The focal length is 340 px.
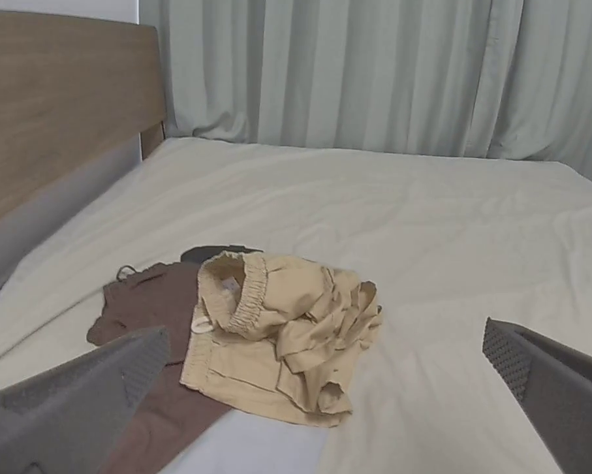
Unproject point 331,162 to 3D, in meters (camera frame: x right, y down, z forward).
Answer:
(0.131, -0.273, 1.233)

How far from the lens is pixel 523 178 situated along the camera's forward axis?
1189 mm

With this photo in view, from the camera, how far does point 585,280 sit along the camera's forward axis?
0.61 metres

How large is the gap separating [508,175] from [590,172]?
0.77 m

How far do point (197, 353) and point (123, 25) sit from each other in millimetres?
1047

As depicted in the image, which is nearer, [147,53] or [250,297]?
[250,297]

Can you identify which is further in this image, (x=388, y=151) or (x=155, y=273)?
(x=388, y=151)

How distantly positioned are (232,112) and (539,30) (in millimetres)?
1439

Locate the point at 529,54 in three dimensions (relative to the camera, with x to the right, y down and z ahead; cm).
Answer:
(105.3, -77.4, 115.9)

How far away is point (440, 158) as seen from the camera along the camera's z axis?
136.7 centimetres

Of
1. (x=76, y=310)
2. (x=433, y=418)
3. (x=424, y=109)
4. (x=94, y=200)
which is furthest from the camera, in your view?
(x=424, y=109)

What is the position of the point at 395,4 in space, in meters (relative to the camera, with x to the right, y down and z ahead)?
(0.395, -0.915, 1.104)

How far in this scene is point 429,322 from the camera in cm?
55.4

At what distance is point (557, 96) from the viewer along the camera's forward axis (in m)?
1.24

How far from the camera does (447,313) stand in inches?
22.48

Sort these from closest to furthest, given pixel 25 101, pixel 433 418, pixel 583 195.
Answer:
pixel 433 418
pixel 25 101
pixel 583 195

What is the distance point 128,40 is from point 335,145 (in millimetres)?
935

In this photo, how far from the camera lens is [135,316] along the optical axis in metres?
0.46

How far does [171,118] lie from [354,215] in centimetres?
90.9

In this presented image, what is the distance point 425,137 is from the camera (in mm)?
1441

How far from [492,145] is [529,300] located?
3.687 feet

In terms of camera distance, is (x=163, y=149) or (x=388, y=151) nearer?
(x=163, y=149)

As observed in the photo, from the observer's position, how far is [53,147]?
2.217 ft
